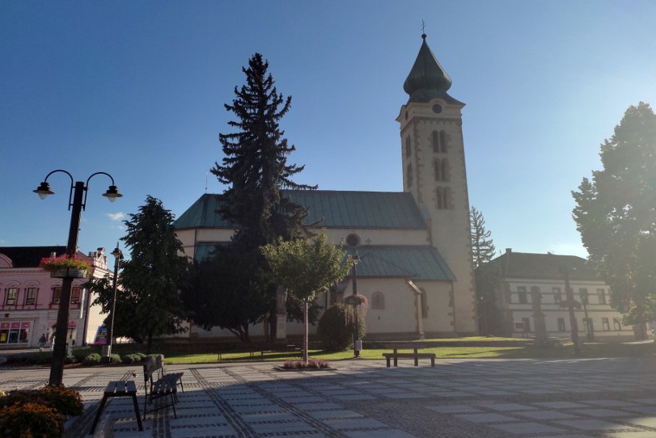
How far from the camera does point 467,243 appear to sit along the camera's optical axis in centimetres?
4533

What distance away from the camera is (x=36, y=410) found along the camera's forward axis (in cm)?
674

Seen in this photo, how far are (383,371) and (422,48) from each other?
39.0m

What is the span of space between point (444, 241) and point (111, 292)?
97.5 feet

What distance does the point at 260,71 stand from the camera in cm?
3502

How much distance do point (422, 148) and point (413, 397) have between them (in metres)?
37.5

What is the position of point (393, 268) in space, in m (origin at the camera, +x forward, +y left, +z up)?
(37.95, -5.44, -4.12)

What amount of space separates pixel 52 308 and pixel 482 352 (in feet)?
148

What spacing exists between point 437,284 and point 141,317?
24372mm

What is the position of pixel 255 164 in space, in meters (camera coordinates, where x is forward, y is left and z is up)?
(33.28, 5.27, 3.97)

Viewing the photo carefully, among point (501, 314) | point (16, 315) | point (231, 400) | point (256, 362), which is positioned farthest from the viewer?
point (501, 314)

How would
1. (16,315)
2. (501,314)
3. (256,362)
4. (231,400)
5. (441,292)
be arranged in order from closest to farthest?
(231,400) → (256,362) → (441,292) → (16,315) → (501,314)

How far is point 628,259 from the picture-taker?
29207mm

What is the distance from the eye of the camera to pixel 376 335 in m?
36.2

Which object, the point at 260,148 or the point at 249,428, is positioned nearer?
the point at 249,428

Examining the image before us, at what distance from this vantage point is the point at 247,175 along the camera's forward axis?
3332cm

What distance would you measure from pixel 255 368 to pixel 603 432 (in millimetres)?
14468

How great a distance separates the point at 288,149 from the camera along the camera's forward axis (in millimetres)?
33863

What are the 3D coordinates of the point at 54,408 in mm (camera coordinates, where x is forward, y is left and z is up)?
(7784, 4599, -3191)

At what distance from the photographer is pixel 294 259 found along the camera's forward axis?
20.6 m

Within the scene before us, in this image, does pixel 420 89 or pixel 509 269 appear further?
pixel 509 269

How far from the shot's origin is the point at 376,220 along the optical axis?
148 ft

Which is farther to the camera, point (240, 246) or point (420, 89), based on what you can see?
point (420, 89)
